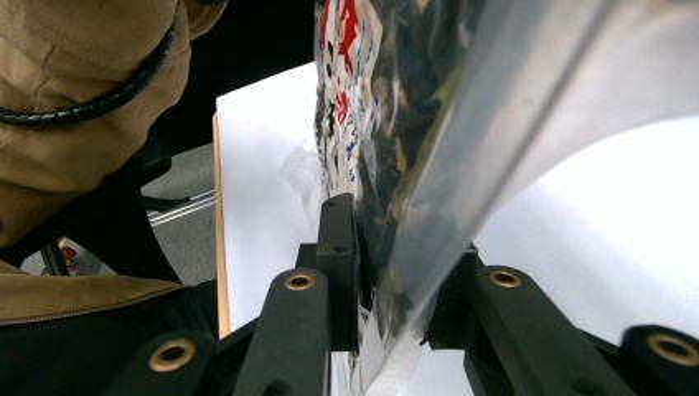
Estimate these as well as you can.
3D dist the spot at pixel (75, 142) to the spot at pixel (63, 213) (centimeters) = 14.5
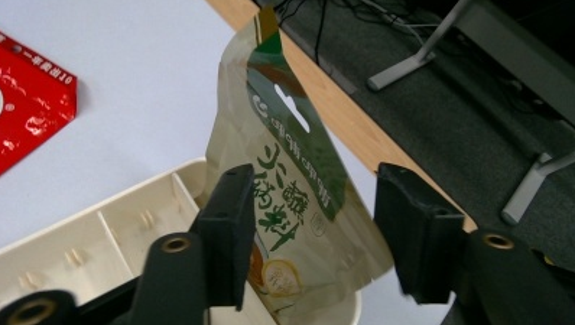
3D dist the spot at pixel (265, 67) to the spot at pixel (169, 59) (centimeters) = 23.3
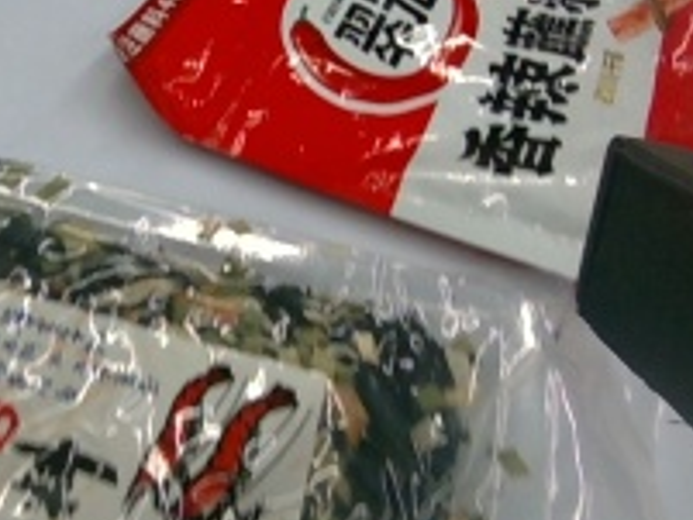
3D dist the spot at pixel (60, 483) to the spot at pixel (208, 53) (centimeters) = 14.1
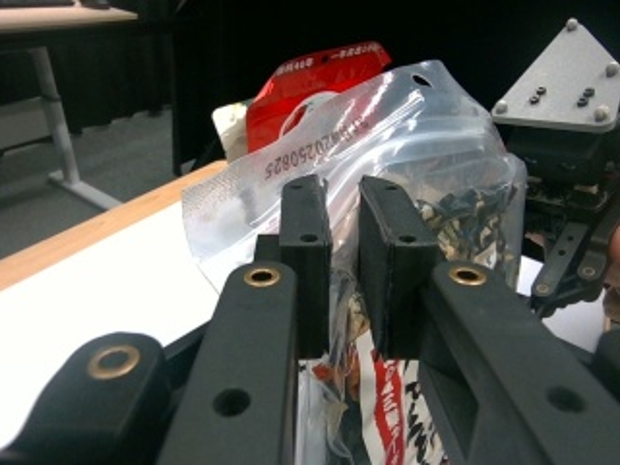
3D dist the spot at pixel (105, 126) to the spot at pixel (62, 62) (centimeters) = 40.8
